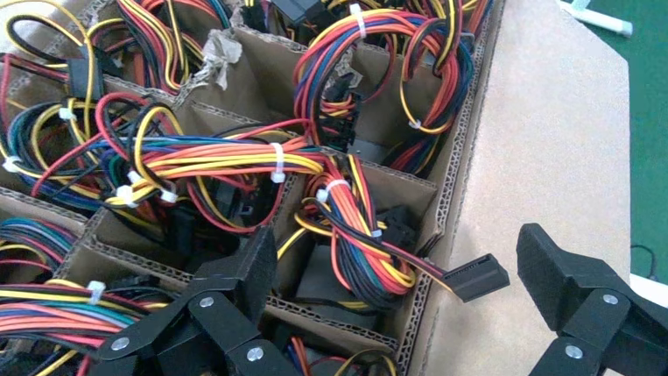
will need to grip the black connector at 475,280, how wide is it
In mm, please. 23 millimetres or so.
Distance of the black connector at 475,280 from the lens? In mm, please. That's 156 millimetres.
